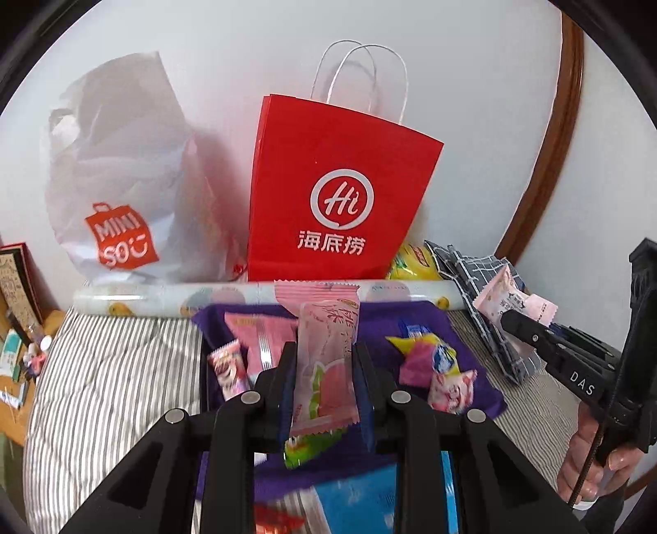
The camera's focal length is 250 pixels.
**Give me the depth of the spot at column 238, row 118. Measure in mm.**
292

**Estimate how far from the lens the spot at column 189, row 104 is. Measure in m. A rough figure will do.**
0.25

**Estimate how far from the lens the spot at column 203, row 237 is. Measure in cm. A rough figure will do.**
29

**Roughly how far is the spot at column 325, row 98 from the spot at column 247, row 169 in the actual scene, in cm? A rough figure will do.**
16

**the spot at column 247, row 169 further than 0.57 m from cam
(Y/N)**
N.

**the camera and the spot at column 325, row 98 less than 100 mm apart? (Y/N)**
N.

